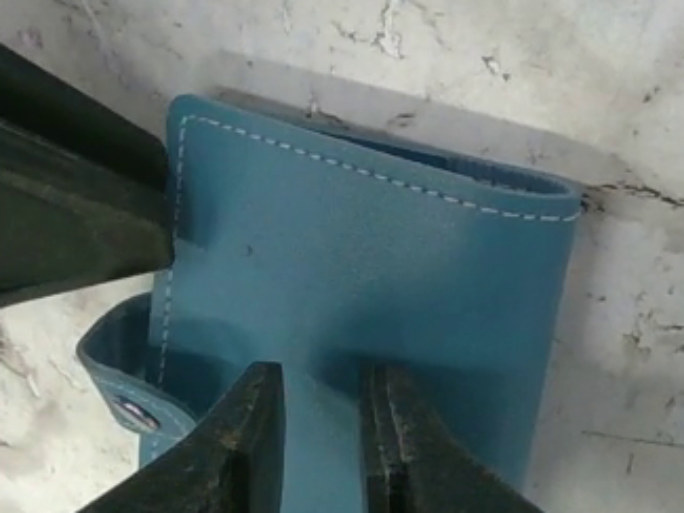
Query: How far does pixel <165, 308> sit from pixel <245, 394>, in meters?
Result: 0.046
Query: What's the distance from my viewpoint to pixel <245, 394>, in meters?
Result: 0.127
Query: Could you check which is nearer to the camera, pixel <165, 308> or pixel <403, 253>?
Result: pixel <403, 253>
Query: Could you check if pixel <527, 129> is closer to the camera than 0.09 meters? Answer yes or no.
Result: No.
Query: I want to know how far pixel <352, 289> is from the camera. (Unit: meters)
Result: 0.146
